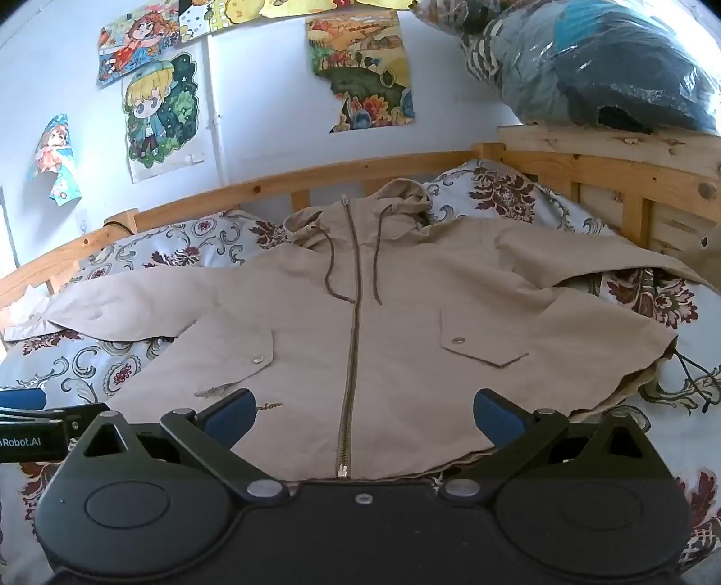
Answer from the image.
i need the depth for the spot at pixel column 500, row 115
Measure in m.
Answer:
About 0.83 metres.
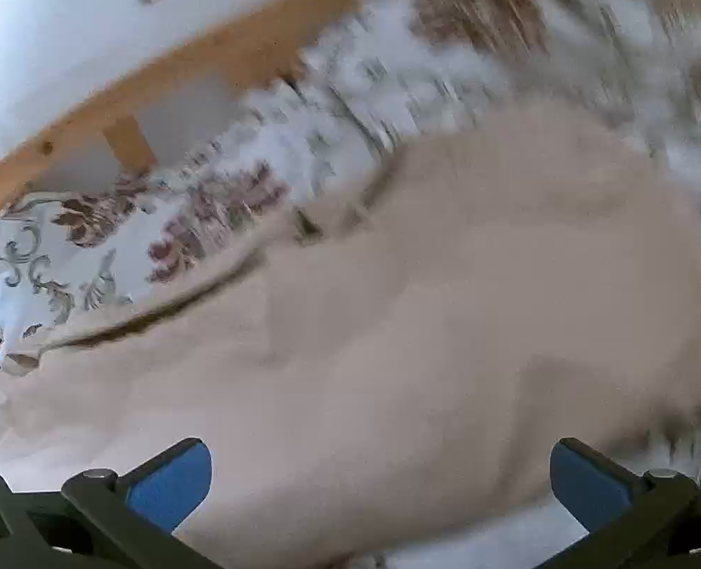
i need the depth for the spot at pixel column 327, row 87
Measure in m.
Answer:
About 0.55 metres.
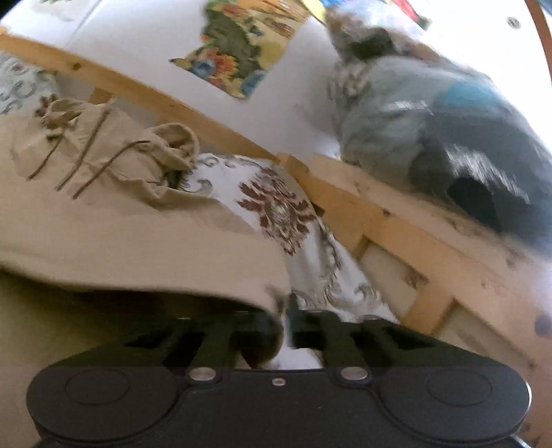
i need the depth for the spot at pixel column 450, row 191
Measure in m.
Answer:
About 0.29 metres.
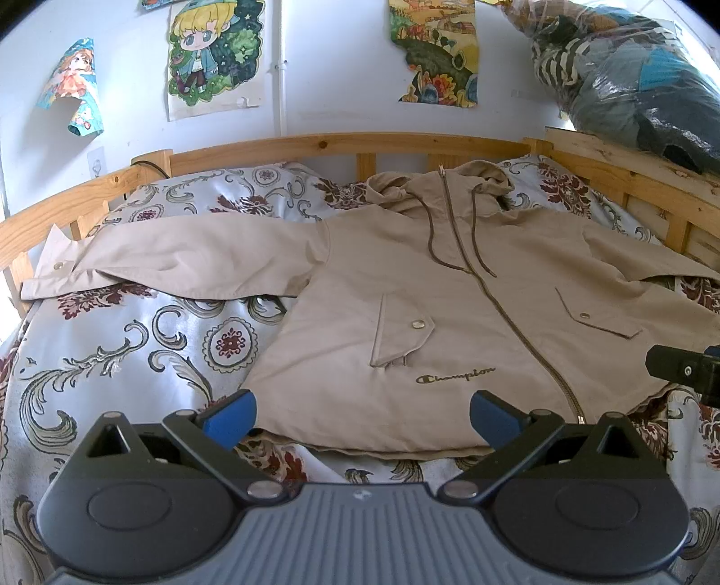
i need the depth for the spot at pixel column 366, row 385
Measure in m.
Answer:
About 0.30 metres.
